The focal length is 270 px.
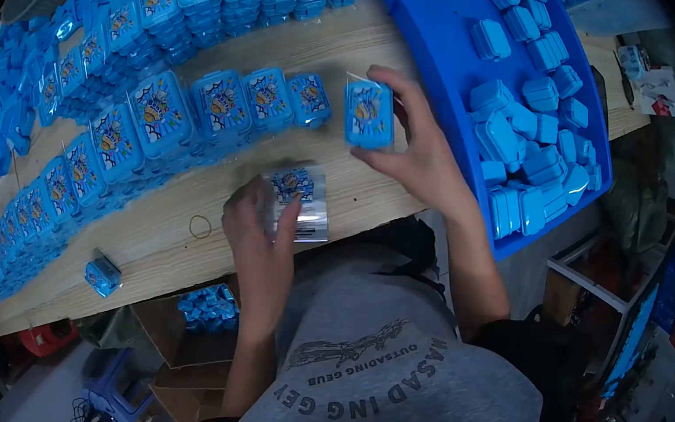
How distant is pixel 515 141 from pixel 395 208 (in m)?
0.185

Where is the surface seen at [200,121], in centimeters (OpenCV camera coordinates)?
(-10.4, -7.2, 18.3)

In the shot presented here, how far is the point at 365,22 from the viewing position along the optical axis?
0.309 metres

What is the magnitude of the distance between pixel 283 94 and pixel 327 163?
4.79 inches

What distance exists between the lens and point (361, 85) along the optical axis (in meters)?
0.214

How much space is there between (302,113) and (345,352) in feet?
0.804

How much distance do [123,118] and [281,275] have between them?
190 mm

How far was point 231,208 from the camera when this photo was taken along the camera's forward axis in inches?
10.01

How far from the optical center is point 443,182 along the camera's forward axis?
21.8 centimetres

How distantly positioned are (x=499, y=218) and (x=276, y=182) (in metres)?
0.270

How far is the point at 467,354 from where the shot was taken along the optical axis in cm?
19.2

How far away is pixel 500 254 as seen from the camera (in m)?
0.299

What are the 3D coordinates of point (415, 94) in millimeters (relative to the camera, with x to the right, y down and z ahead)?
(65, -95, 200)

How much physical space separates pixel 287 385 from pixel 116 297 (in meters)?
0.379

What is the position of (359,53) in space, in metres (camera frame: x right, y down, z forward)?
(0.033, -0.206, 0.311)

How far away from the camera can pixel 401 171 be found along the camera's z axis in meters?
0.226

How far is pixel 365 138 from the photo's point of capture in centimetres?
22.4

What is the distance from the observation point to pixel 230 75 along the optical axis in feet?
0.609

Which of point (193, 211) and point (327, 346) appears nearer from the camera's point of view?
point (327, 346)
